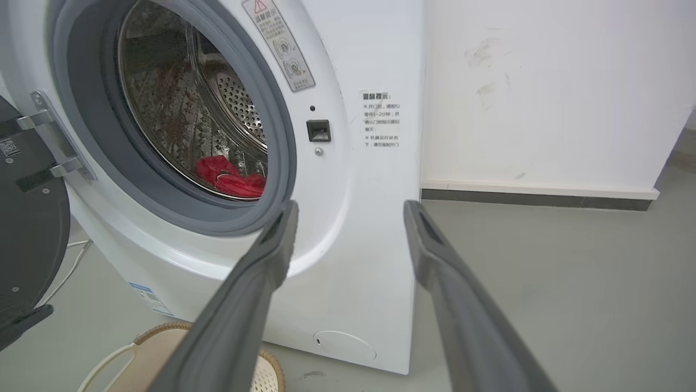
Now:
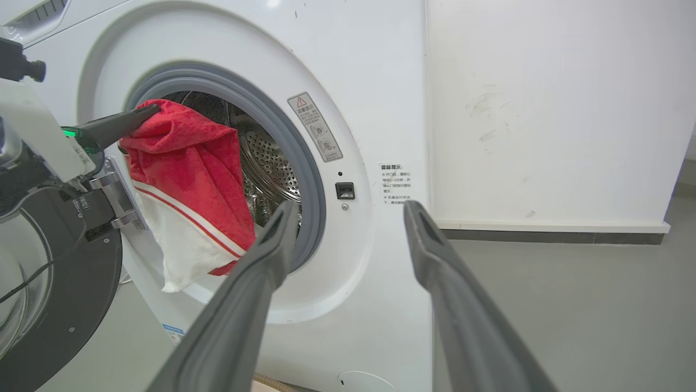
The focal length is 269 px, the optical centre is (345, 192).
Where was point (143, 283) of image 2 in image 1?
[100, 240]
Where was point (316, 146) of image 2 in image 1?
[282, 70]
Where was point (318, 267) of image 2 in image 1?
hidden
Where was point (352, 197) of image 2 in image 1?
[327, 139]
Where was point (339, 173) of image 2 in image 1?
[311, 107]
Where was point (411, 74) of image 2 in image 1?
out of view
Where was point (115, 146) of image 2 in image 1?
[45, 75]
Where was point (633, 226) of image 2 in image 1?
[623, 191]
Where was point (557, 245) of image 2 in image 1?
[543, 208]
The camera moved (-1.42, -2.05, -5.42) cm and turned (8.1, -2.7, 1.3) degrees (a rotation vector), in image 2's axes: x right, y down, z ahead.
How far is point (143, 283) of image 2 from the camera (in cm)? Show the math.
In image 1: (100, 240)
Lens distortion: too large to triangulate
Estimated depth ≈ 54.9 cm
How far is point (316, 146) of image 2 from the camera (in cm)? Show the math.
In image 1: (282, 70)
Lens distortion: small
Corrected for the turn = (282, 70) rotated by (-8.1, 2.7, -1.3) degrees = (296, 115)
Disparity in y = 115 - 146 = -31 px
Pixels from centre = 115 - 192 = -77 px
Depth = (focal length × move down - pixels from centre × move ahead) / disparity = (269 × (-2.05) - (-77) × (-5.42)) / (-31) = (-551.45 - 417.34) / (-31) = -968.79 / (-31) = 31.3 cm
